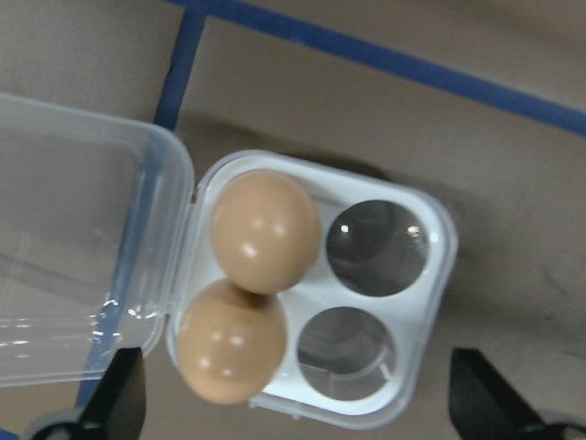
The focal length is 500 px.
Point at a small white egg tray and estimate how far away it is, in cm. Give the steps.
Position in the image: (435, 265)
Edge pixels: (278, 411), (340, 170)
Span in pixels = √((340 - 278)² + (411 - 170)²) = 249 px
Actual span ≈ 10.6 cm
Depth = focal length · actual span / span in pixels = 500 · 10.6 / 249 = 21.3 cm
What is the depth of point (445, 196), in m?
0.23
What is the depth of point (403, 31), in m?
0.22
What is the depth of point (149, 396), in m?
0.25
